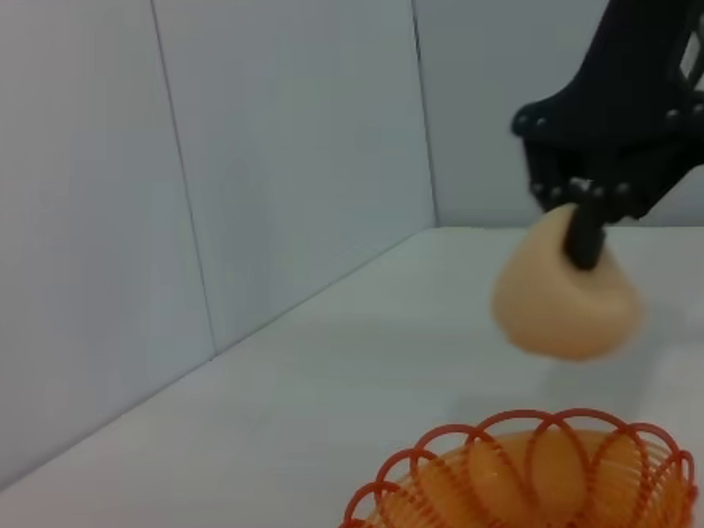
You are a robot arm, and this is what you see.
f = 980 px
I'm wondering how far the surface at (x=271, y=170) is from the surface at (x=311, y=85). Use inches. Digits only.
3.4
I'm wondering how far the surface at (x=143, y=209) is from the surface at (x=408, y=185). Use inches. Digits only.
14.3
I'm wondering how far the surface at (x=109, y=258) is from the surface at (x=334, y=384). Use inches. Digits only.
6.6
Which is closer: the surface at (x=408, y=185), the surface at (x=334, y=384)?
surface at (x=334, y=384)
Which of the surface at (x=311, y=85) or the surface at (x=109, y=258) is the shorter distance from the camera?
surface at (x=109, y=258)
If I'm looking through this camera, how far away is the surface at (x=271, y=170)? Use inches. Digits only.
30.1
